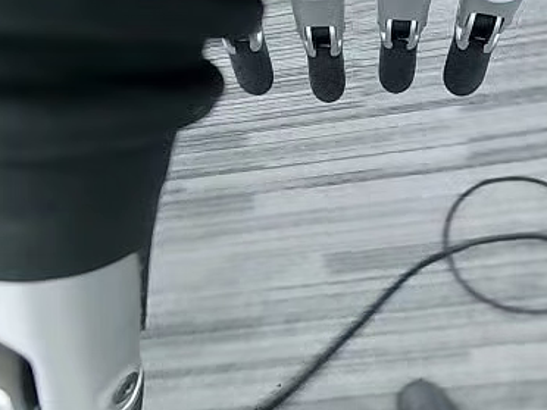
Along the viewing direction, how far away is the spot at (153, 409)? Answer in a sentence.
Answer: Seen from the camera, the spot at (153, 409) lies at a depth of 636 mm.
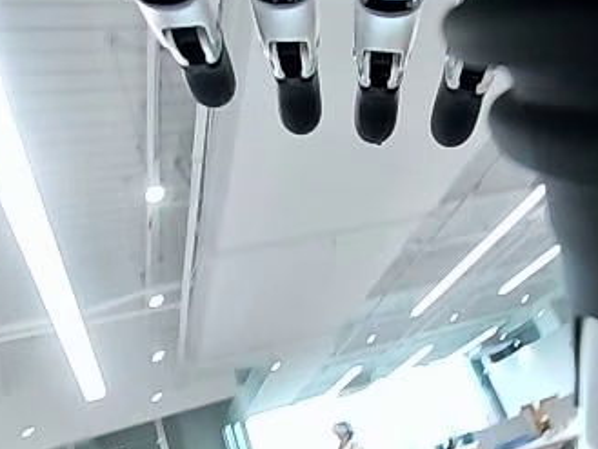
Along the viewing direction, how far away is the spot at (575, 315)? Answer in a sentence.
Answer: Seen from the camera, the spot at (575, 315) lies at a depth of 74 mm.
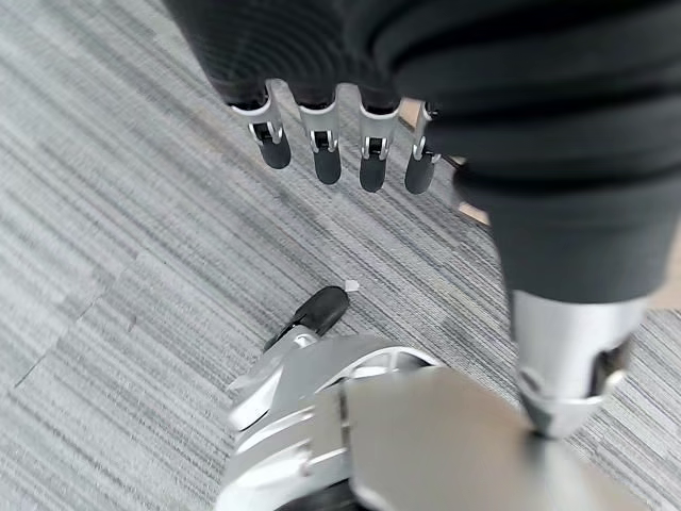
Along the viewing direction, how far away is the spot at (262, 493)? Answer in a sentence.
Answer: Seen from the camera, the spot at (262, 493) lies at a depth of 137 mm.
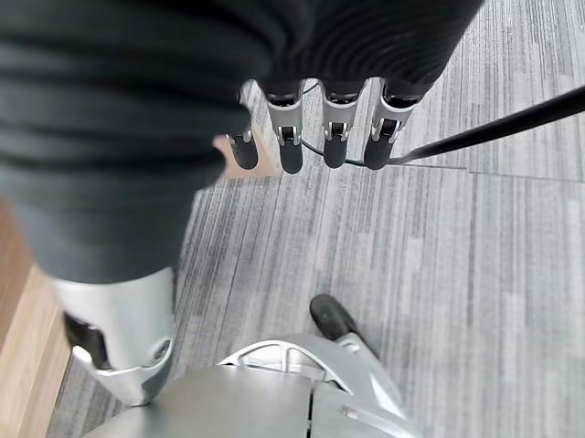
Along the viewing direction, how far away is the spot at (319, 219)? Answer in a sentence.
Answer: Seen from the camera, the spot at (319, 219) lies at a depth of 696 mm.
